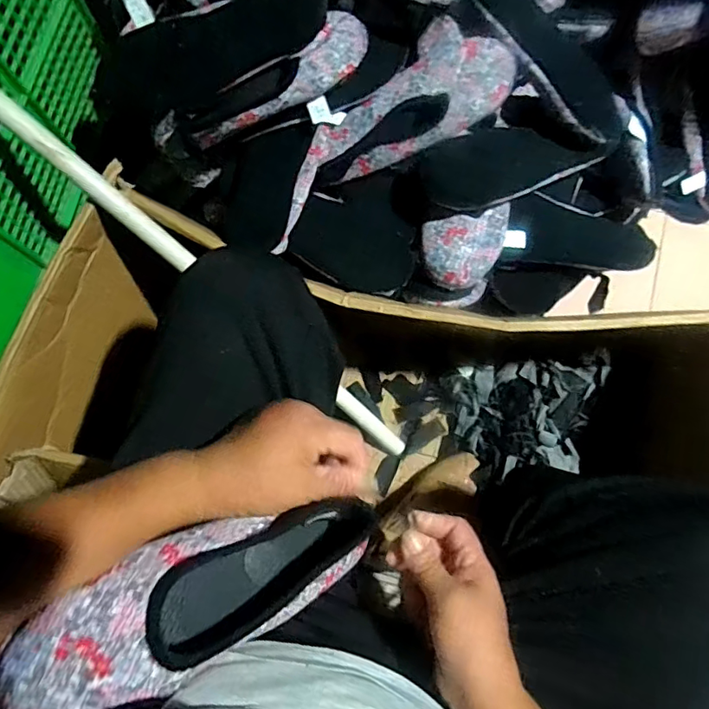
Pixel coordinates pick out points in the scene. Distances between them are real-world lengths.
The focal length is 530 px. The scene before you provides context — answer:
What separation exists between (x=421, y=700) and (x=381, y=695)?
0.035 meters

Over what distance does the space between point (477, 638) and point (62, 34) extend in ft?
2.572

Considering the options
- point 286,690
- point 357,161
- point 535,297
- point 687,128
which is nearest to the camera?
point 286,690

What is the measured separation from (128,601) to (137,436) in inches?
4.73

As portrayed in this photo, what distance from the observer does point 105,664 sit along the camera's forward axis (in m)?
0.298

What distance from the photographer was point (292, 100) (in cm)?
56.9

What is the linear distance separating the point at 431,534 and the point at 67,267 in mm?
469

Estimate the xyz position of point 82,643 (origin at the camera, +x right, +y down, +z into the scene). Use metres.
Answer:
(-0.156, 0.166, 0.301)

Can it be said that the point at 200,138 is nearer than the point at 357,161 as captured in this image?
Yes

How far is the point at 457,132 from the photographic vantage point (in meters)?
0.609

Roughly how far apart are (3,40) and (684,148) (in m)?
0.911

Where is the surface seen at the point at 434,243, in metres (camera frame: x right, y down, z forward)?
(0.094, -0.131, 0.627)

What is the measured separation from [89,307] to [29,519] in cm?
36.6

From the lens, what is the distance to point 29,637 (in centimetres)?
30.0

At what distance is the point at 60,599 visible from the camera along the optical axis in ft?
1.029

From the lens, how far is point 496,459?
740 mm

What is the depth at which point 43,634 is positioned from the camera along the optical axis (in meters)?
0.301

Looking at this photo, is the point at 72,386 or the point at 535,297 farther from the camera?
the point at 535,297

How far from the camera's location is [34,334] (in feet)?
1.820

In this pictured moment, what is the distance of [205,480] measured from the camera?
0.345 m

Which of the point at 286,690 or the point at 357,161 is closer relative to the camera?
the point at 286,690

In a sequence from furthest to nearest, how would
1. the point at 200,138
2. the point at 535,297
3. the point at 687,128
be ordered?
the point at 687,128, the point at 535,297, the point at 200,138

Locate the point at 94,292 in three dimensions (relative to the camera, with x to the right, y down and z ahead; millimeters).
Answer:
(-311, -75, 625)
